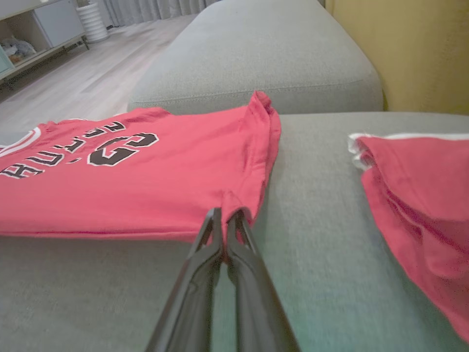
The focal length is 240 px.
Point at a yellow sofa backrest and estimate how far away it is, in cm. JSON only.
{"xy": [448, 48], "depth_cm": 32.3}
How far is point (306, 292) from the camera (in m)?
0.147
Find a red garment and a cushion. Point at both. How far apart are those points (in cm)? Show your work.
Red garment: at (448, 182), depth ≈ 14.3 cm
Cushion: at (272, 47), depth ≈ 52.7 cm
Difference across the image ≈ 32.1 cm
Depth difference = 52.7 − 14.3 = 38.4 cm
Total distance = √(difference across the image² + depth difference²) = √(32.1² + 38.4²) = 50.0 cm
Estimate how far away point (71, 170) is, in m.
0.217
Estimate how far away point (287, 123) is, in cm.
29.7
